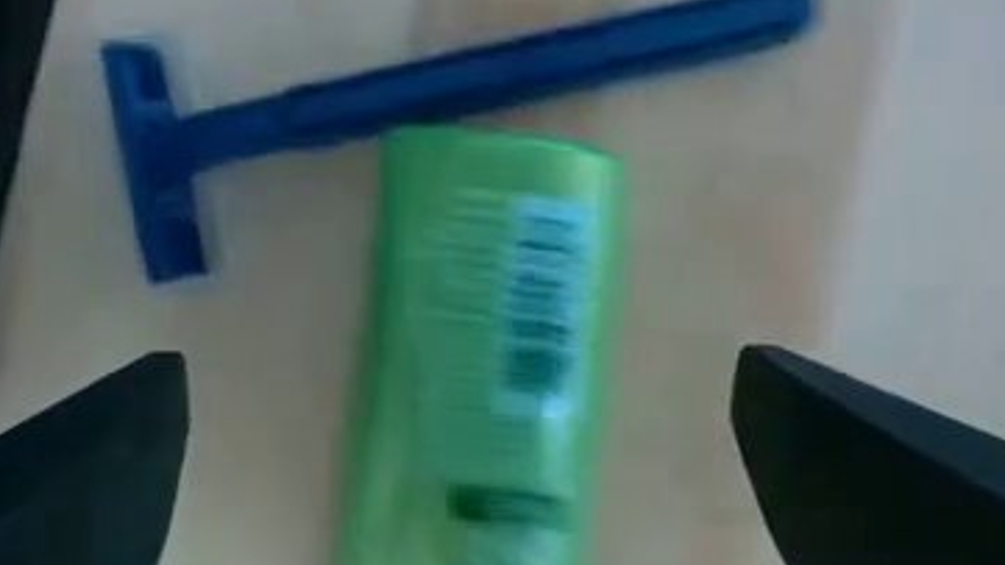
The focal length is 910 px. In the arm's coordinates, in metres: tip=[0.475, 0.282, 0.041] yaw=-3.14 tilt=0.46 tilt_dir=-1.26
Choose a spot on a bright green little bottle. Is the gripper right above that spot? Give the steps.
Bright green little bottle: pixel (480, 418)
Spot straight below the gripper: (488, 398)
Error right in the picture ≈ -0.001 m
Error up in the picture ≈ -0.002 m
Picture right, in the arm's axes = (cos(yaw), sin(yaw)) = (cos(-3.14), sin(-3.14)) = (-1.000, -0.002)
Picture up, in the arm's axes = (-sin(yaw), cos(yaw)) = (0.002, -1.000)
Move = error right * picture right + error up * picture up = -0.001 * (-1.000, -0.002) + (-0.002) * (0.002, -1.000) = (0.001, 0.002) m
New position = tip + move = (0.475, 0.282) + (0.001, 0.002) = (0.476, 0.284) m
Length of the move = sqrt(0.001^2 + 0.002^2) = 0.002 m
Lined up (within 0.02 m)? 0.002 < 0.02, so yes
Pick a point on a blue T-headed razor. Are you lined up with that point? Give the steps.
Blue T-headed razor: pixel (430, 90)
Spot straight below the gripper: (488, 398)
Error right in the picture ≈ -0.009 m
Error up in the picture ≈ 0.046 m
Picture right, in the arm's axes = (cos(yaw), sin(yaw)) = (cos(-3.14), sin(-3.14)) = (-1.000, -0.002)
Picture up, in the arm's axes = (-sin(yaw), cos(yaw)) = (0.002, -1.000)
Move = error right * picture right + error up * picture up = -0.009 * (-1.000, -0.002) + 0.046 * (0.002, -1.000) = (0.009, -0.046) m
New position = tip + move = (0.475, 0.282) + (0.009, -0.046) = (0.484, 0.236) m
Length of the move = sqrt(0.009^2 + (-0.046)^2) = 0.047 m
Lined up (within 0.02 m)? 0.047 >= 0.02, so no
